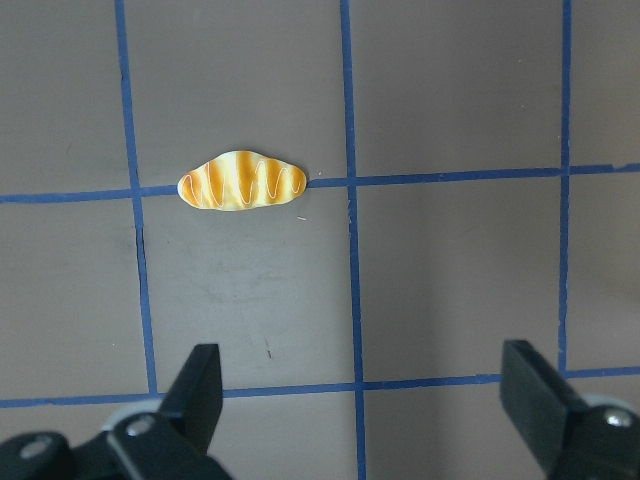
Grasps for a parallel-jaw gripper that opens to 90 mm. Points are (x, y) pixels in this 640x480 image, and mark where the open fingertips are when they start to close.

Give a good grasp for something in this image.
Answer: [[239, 142], [248, 217]]

